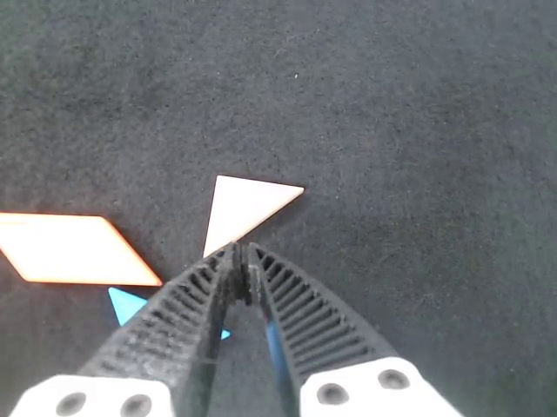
Prompt: What's the depth of the white triangle seen at (245, 208) in this frame?
1) 1.8 centimeters
2) 7.7 centimeters
3) 3.8 centimeters
4) 15.6 centimeters
Response: 4

Prompt: Find the distance between the point at (385, 60) and the camera.
1) 35.4 centimeters
2) 17.9 centimeters
Response: 2

Prompt: What depth does the camera see the point at (350, 201) at?
1) 16.4 centimeters
2) 9.6 centimeters
3) 5.7 centimeters
4) 27.9 centimeters
Response: 1

Prompt: I want to know how far the point at (205, 102) is from the camera.
1) 110.9 centimeters
2) 17.3 centimeters
3) 32.1 centimeters
4) 59.7 centimeters
Response: 2

Prompt: What's the range from the camera to the point at (444, 151)?
1) 11.5 centimeters
2) 17.0 centimeters
Response: 2

